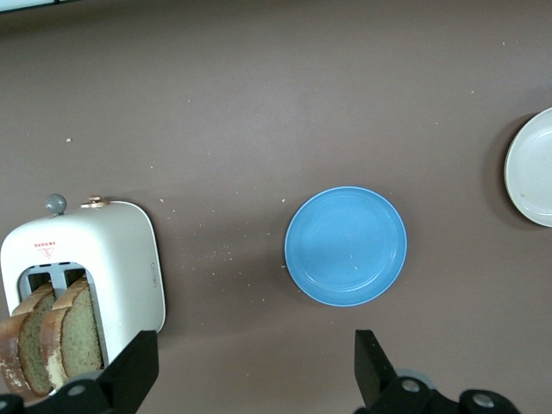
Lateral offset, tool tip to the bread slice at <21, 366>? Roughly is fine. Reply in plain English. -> Lining my fingers up with the bread slice at <21, 366> takes a sideways move of 0.25 m to the left.
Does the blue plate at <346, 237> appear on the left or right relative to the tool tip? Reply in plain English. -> With respect to the fingers, the blue plate is located on the right.
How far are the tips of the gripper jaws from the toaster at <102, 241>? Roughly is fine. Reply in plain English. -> Distance from the fingertips to the toaster: 0.30 m.
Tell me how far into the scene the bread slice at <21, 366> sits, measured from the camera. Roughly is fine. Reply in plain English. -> The photo places the bread slice at <21, 366> at a depth of 0.33 m.
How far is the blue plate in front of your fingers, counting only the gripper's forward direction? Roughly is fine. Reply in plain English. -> The remaining forward travel before the fingers are even with the blue plate is 0.39 m.
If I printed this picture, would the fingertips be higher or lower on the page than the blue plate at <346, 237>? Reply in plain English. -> In the picture, the fingertips appear lower than the blue plate at <346, 237>.
